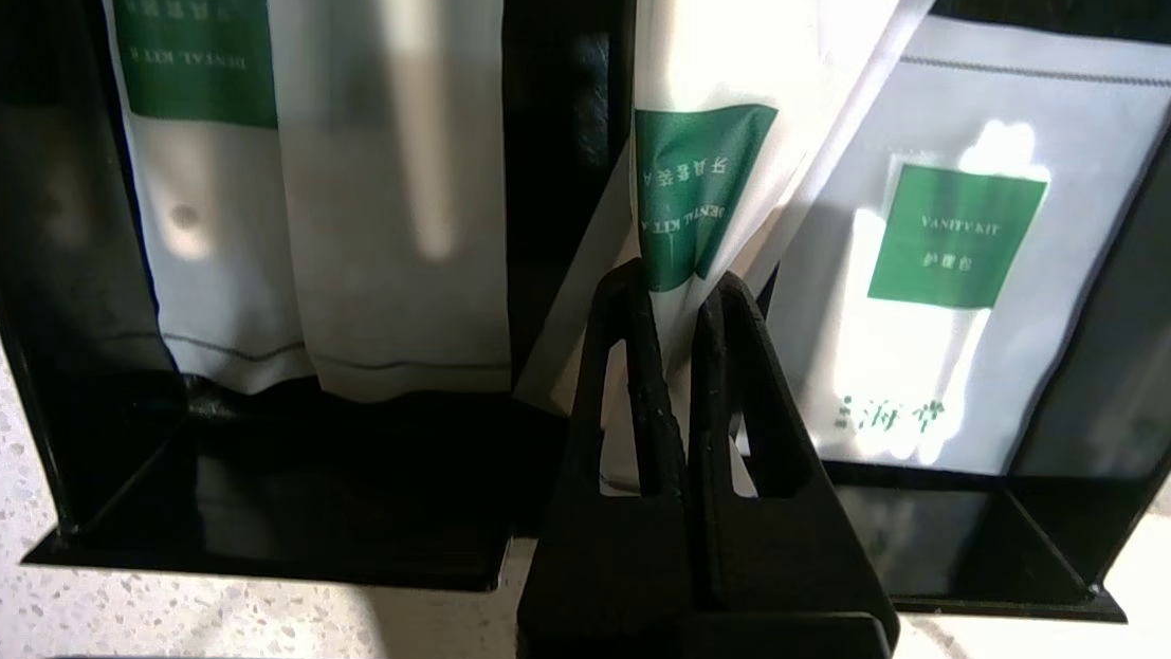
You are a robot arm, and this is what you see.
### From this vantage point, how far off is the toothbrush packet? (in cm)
11.9

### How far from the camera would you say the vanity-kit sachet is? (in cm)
13.7

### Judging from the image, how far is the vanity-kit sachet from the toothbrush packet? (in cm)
5.6

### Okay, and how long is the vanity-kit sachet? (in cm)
9.5

